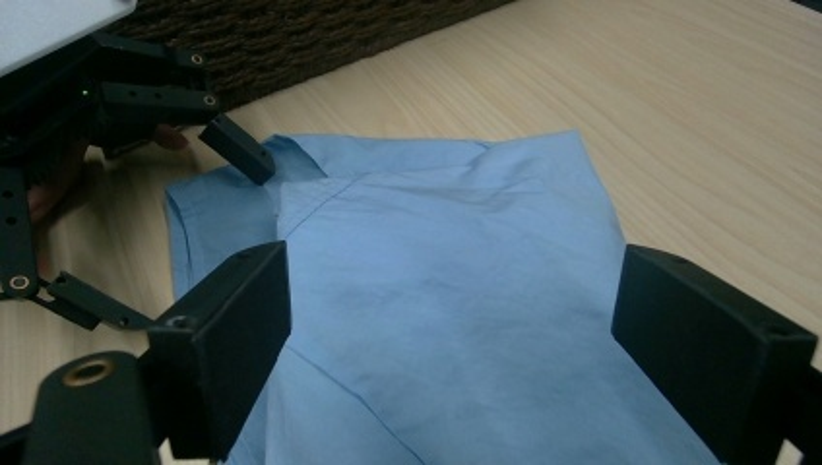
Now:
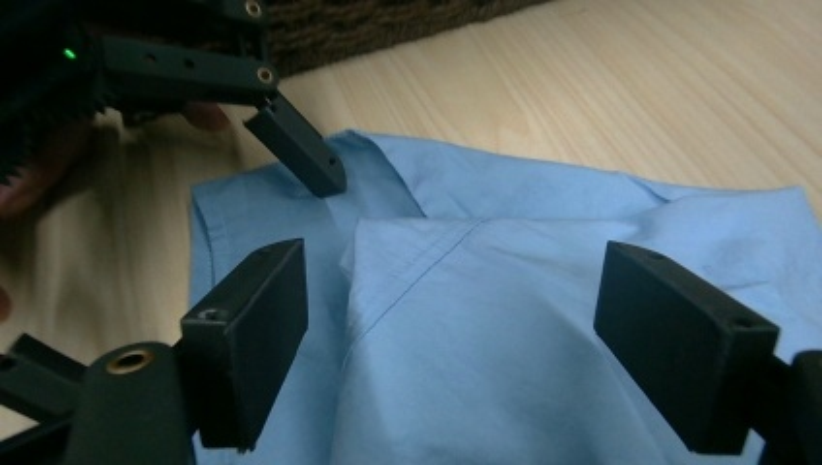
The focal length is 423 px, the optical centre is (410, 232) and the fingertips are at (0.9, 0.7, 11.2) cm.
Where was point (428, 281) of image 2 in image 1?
[327, 205]
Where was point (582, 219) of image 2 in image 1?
[437, 167]
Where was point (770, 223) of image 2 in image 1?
[551, 150]
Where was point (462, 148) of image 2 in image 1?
[356, 137]
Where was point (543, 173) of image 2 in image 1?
[415, 146]
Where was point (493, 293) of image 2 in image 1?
[369, 206]
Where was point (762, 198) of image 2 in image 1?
[548, 137]
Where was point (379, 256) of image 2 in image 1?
[295, 198]
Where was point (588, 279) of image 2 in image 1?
[437, 195]
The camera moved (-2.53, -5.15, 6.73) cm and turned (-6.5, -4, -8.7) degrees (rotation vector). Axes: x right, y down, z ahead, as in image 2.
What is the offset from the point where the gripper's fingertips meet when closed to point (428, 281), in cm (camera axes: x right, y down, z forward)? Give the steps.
Same point in image 1: (327, 205)
Lens distortion: small
Corrected for the turn = (327, 205) rotated by (6.5, 4, 8.7) degrees = (365, 147)
Disparity in y = 147 - 281 = -134 px
Pixels from centre = 147 - 232 = -85 px
Depth = (focal length * move down - pixels from centre * move ahead) / disparity = (423 * (-5.15) - (-85) * 6.73) / (-134) = (-2178.45 - (-572.05)) / (-134) = -1606.4 / (-134) = 12.0 cm
Right of the camera = (x - centre x) * depth / focal length = (428 - 410) * 12.0 / 423 = 0.5 cm
Down from the camera = (y - centre y) * depth / focal length = (281 - 232) * 12.0 / 423 = 1.4 cm
From the fingertips = (right, down, depth) - fingertips = (0.5, 1.4, 12.0) - (0.9, 0.7, 11.2) = (-0.4, 0.7, 0.8) cm
If I closed now, would that point be between the fingertips? maybe
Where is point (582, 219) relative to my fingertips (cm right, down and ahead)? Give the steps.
Same point in image 1: (437, 167)
Lens distortion: small
Corrected for the turn = (437, 167) rotated by (6.5, 4, 8.7) degrees = (481, 124)
Disparity in x = 481 - 582 = -101 px
Pixels from centre = 481 - 410 = 71 px
Depth = (focal length * move right - pixels from centre * move ahead) / disparity = (423 * (-2.53) - 71 * 6.73) / (-101) = (-1070.19 - 477.83) / (-101) = -1548.02 / (-101) = 15.3 cm
Right of the camera = (x - centre x) * depth / focal length = (582 - 410) * 15.3 / 423 = 6.2 cm
Down from the camera = (y - centre y) * depth / focal length = (219 - 232) * 15.3 / 423 = -0.5 cm
From the fingertips = (right, down, depth) - fingertips = (6.2, -0.5, 15.3) - (0.9, 0.7, 11.2) = (5.3, -1.2, 4.1) cm
If I closed now, would that point be between the fingertips? no
